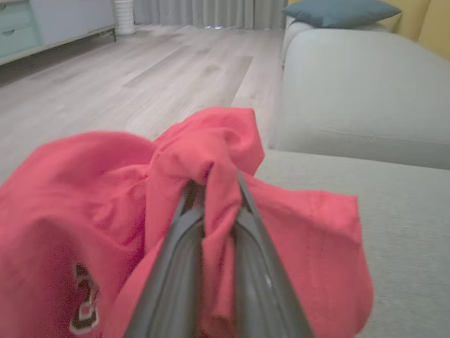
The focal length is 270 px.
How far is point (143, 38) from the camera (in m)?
3.018
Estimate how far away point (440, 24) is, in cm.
110.7
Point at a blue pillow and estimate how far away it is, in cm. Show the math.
Position in the image: (344, 11)
Edges: (283, 11), (400, 11)
Size in pixels = 400 − 283 = 117 px
True size ≈ 64.3 cm
Depth = focal length × true size / size in pixels = 270 × 64.3 / 117 = 148.4 cm
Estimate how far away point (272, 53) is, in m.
2.401
